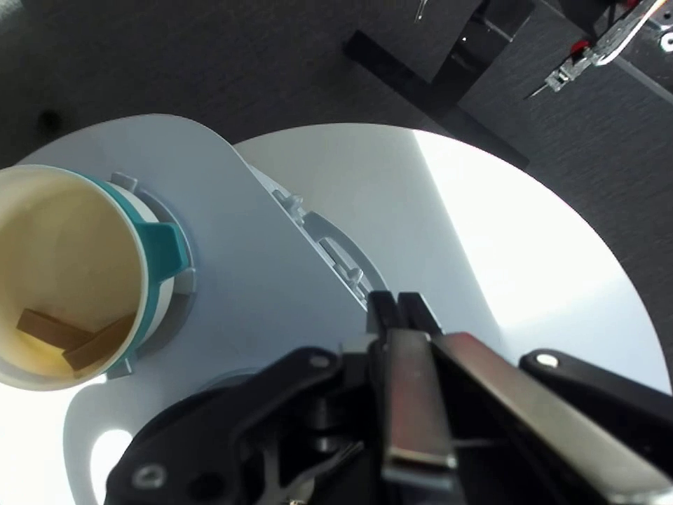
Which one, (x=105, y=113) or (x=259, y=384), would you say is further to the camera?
(x=105, y=113)

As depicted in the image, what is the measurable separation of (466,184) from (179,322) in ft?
1.83

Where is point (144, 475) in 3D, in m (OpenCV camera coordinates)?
(-0.029, 0.034, 0.076)

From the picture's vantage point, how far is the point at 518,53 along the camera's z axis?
153.6 cm

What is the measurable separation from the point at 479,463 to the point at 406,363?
41mm

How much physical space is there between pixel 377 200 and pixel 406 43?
35.85 inches

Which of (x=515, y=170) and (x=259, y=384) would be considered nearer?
(x=259, y=384)

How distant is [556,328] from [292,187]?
454 mm

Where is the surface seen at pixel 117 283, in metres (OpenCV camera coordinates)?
(-0.140, 0.020, 0.321)

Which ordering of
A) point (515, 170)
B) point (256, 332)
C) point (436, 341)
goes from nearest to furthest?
1. point (436, 341)
2. point (256, 332)
3. point (515, 170)

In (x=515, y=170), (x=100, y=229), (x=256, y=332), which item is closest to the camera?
(x=100, y=229)

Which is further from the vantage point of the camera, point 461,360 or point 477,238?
point 477,238

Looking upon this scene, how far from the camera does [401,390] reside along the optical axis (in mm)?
100

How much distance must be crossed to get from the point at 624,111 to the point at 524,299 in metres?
1.03

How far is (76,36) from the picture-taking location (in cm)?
151.7

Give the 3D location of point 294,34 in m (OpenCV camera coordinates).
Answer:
(-0.125, -0.649, 1.528)

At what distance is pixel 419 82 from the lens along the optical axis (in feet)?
4.82

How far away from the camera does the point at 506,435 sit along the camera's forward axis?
0.10 m

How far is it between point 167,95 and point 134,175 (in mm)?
1315

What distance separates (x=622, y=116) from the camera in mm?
1540

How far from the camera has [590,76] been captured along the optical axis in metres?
1.54

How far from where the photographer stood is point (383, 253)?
2.611 ft

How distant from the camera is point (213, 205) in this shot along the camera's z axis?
0.35 m
